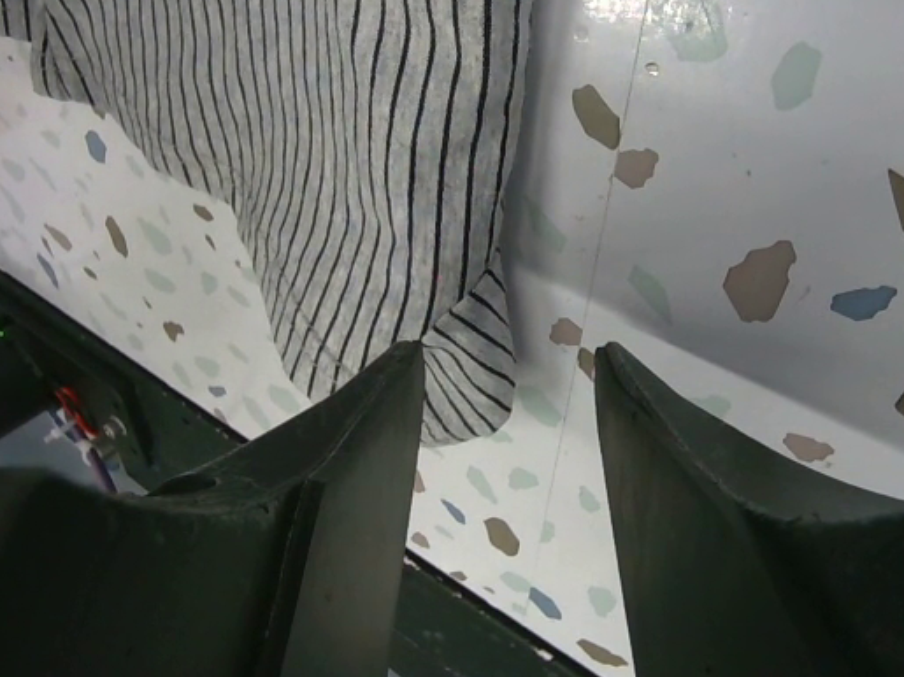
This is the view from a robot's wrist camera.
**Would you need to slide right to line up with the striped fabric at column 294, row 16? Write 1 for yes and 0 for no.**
0

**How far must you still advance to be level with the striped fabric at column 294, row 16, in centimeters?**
Approx. 6.8 cm.

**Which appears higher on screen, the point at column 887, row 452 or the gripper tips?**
The gripper tips.

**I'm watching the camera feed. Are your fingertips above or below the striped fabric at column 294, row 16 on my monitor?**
Below.

